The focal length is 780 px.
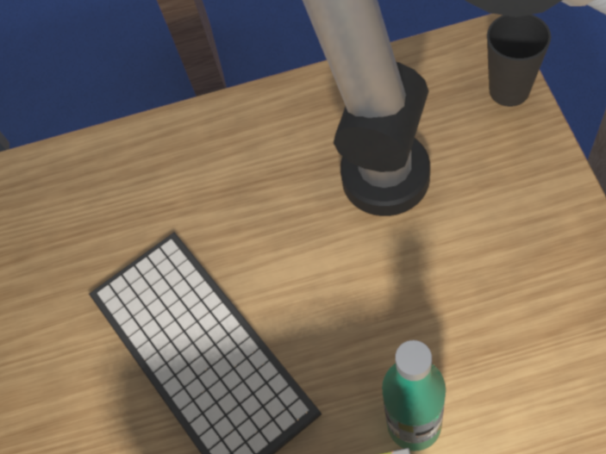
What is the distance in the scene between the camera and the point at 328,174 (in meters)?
1.013

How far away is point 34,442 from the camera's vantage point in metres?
0.897

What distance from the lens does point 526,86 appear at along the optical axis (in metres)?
0.984

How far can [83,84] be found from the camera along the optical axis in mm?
2182

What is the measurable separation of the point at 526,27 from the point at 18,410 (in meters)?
0.775

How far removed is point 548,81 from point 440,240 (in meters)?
1.205

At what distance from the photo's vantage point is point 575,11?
2081 mm

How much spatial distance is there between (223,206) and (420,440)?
1.304 ft

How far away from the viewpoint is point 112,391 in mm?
913

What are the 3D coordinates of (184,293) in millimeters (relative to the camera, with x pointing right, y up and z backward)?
(-144, -80, -942)

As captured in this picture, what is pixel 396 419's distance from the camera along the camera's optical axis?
0.735m

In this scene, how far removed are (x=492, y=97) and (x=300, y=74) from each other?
26.9 centimetres

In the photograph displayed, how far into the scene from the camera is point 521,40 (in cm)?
99.2

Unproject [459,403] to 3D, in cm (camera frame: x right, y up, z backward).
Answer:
(17.2, -19.5, -85.4)

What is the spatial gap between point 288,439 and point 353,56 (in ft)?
1.364

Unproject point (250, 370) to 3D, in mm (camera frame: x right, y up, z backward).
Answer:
(-60, -163, -886)

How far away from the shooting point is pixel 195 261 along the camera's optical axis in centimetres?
96.3
